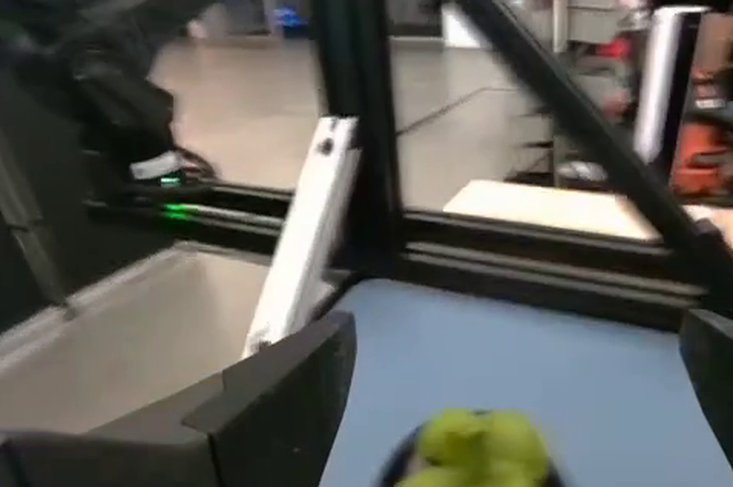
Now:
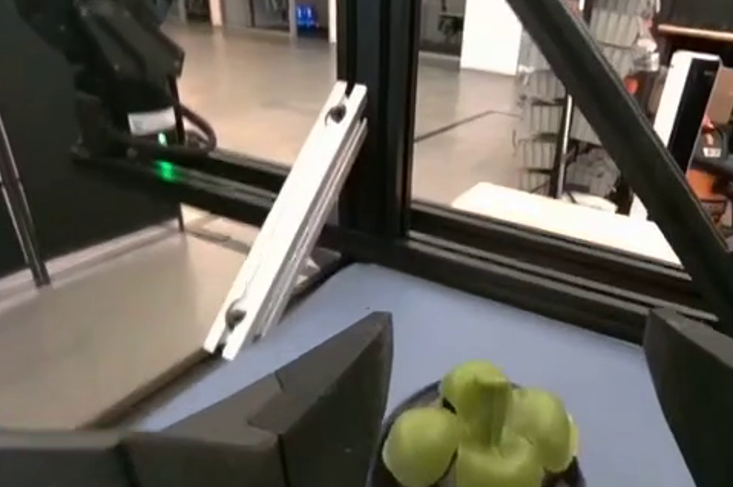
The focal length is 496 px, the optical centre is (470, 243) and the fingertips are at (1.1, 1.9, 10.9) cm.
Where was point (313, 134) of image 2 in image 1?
[308, 164]
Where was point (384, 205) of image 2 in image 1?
[383, 222]
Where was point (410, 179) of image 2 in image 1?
[403, 188]
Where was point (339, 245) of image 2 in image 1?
[347, 264]
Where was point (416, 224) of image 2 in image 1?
[417, 234]
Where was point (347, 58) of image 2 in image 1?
[327, 89]
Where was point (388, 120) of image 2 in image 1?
[380, 144]
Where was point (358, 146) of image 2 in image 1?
[351, 171]
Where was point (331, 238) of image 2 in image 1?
[339, 258]
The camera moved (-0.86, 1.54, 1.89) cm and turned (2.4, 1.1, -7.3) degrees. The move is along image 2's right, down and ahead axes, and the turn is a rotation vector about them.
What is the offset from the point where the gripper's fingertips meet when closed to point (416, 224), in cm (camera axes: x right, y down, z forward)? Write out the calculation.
In image 1: (417, 234)
Lens distortion: small
Without the rotation = (417, 234) rotated by (-2.4, -1.1, 7.3) degrees = (408, 247)
Disparity in y = 247 - 224 = 23 px
Pixels from centre = 247 - 243 = 4 px
Depth = (focal length * move down - pixels from centre * move ahead) / disparity = (496 * 1.54 - 4 * 1.89) / 23 = (763.84 - 7.56) / 23 = 756.28 / 23 = 32.9 cm
Right of the camera = (x - centre x) * depth / focal length = (416 - 470) * 32.9 / 496 = -3.6 cm
Down from the camera = (y - centre y) * depth / focal length = (224 - 243) * 32.9 / 496 = -1.3 cm
Offset = (right, down, depth) - fingertips = (-3.6, -1.3, 32.9) - (1.1, 1.9, 10.9) = (-4.7, -3.2, 22.0) cm
Between the fingers? no
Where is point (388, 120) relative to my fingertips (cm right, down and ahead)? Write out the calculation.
In image 1: (380, 144)
Lens distortion: small
Without the rotation = (380, 144) rotated by (-2.4, -1.1, 7.3) degrees = (383, 154)
Disparity in y = 154 - 120 = 34 px
Pixels from centre = 154 - 243 = -89 px
Depth = (focal length * move down - pixels from centre * move ahead) / disparity = (496 * 1.54 - (-89) * 1.89) / 34 = (763.84 - (-168.21)) / 34 = 932.05 / 34 = 27.4 cm
Right of the camera = (x - centre x) * depth / focal length = (388 - 470) * 27.4 / 496 = -4.5 cm
Down from the camera = (y - centre y) * depth / focal length = (120 - 243) * 27.4 / 496 = -6.8 cm
Offset = (right, down, depth) - fingertips = (-4.5, -6.8, 27.4) - (1.1, 1.9, 10.9) = (-5.6, -8.7, 16.5) cm
Between the fingers? no
